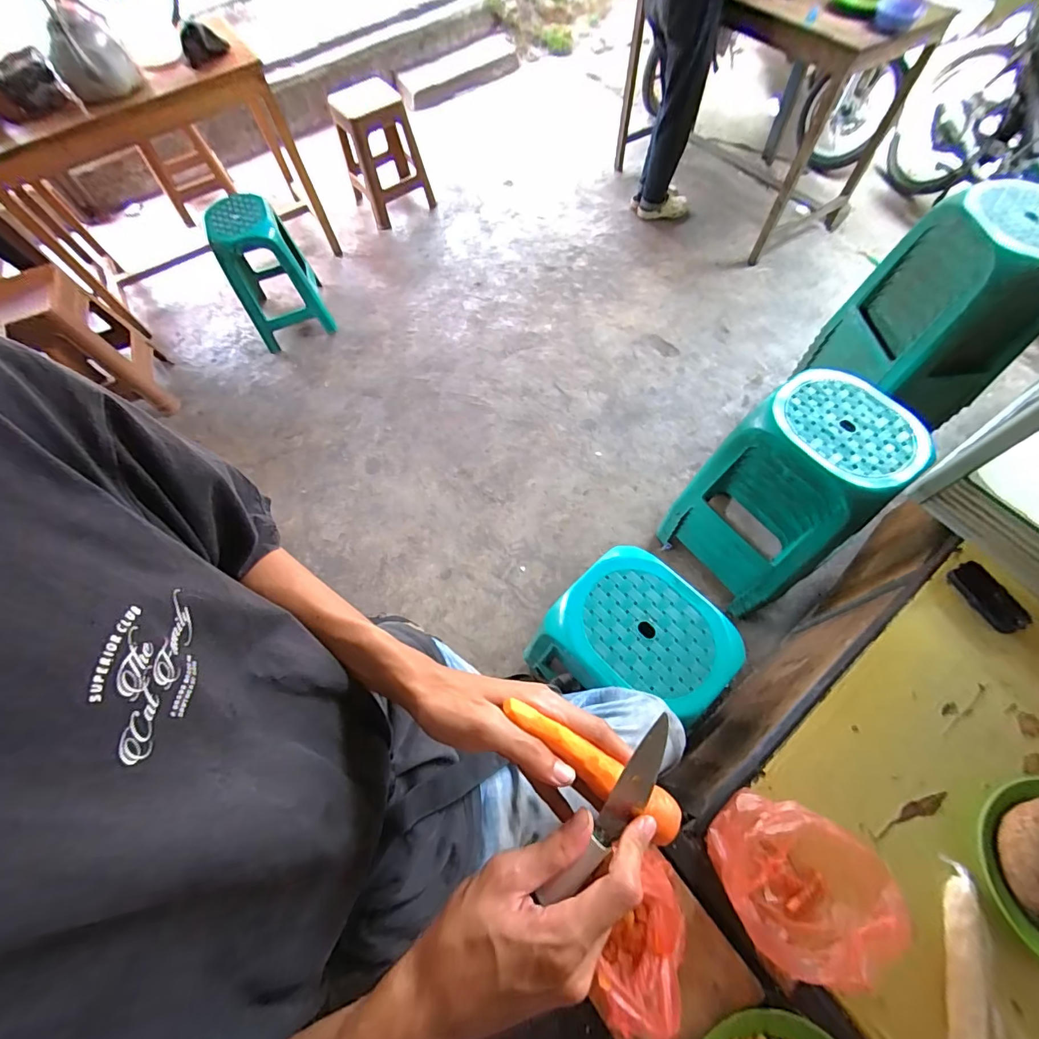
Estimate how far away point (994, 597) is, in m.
0.684
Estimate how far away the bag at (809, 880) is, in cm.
51.3
